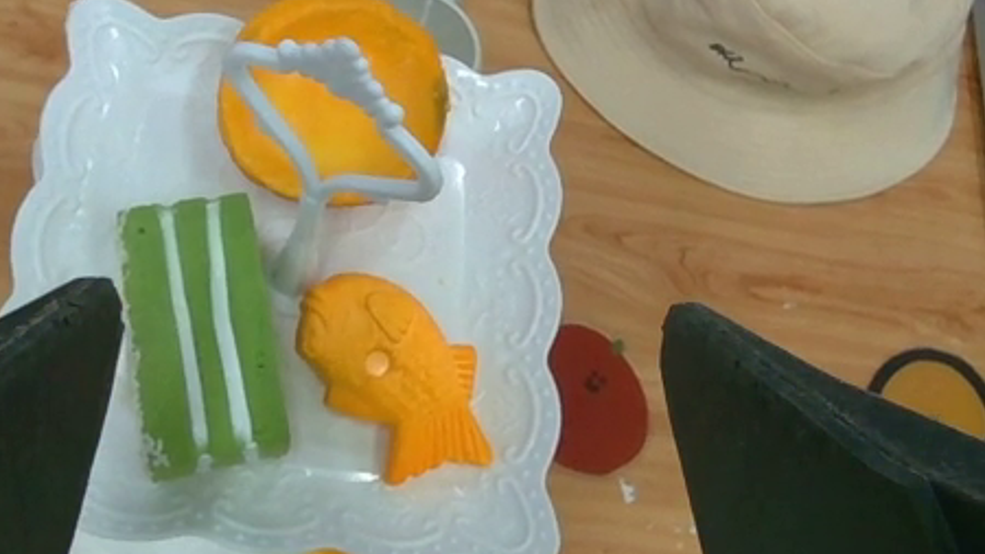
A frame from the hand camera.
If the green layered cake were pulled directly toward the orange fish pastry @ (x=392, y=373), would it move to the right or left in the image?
Right.
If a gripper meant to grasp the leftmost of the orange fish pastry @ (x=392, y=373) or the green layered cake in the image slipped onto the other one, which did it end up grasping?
The orange fish pastry.
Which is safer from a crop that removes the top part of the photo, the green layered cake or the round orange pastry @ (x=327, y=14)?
The green layered cake.
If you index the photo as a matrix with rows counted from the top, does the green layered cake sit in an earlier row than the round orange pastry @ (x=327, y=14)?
No.
